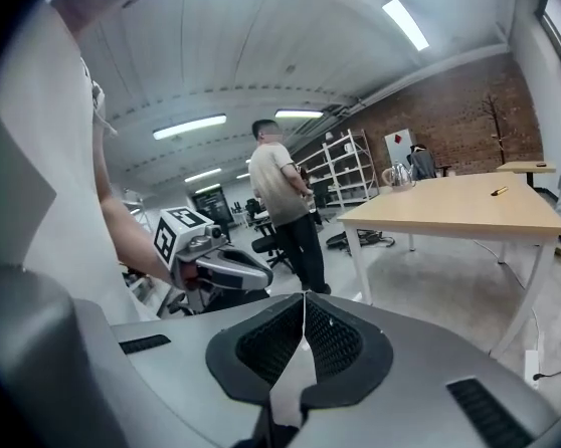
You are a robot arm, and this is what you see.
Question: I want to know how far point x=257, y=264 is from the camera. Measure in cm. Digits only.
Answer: 22.4

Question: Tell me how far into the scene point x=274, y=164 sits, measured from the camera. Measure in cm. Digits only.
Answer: 101.0

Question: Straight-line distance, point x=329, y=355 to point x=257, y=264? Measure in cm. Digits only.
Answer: 16.7

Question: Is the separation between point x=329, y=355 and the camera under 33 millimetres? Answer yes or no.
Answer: no

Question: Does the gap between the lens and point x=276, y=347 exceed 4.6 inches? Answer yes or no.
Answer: no

